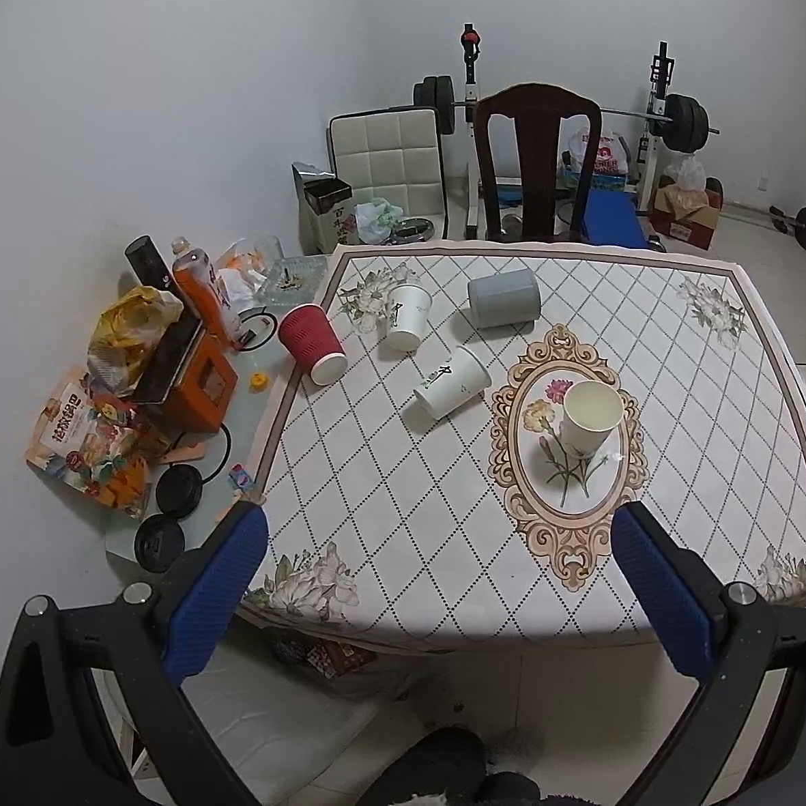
Horizontal move in the image needed to bring the white printed paper cup @ 451,383 to the red ribbed paper cup @ 312,344: left.
The answer for where the red ribbed paper cup @ 312,344 is vertically in the image relative to the oval floral medallion is up.
The red ribbed paper cup @ 312,344 sits, compared with the grey cylindrical cup @ 504,298, to the left in the photo.
The direction the oval floral medallion must move sideways to be horizontally centred in the image is left.
The way the white printed paper cup @ 451,383 must go, vertically in the frame, to land at the oval floral medallion is down.
